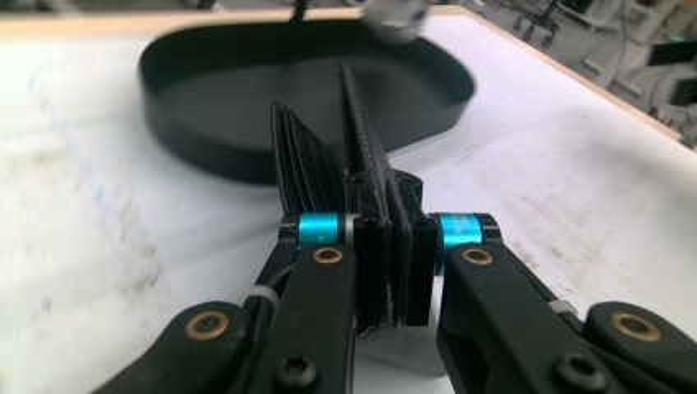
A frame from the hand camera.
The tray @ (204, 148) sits 19.7 centimeters from the camera.
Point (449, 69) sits 36.8 centimeters from the camera.
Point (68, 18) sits 28.6 centimeters from the camera.
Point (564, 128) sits 39.8 centimeters from the camera.
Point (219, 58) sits 29.1 centimeters from the camera.
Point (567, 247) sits 25.8 centimeters from the camera.
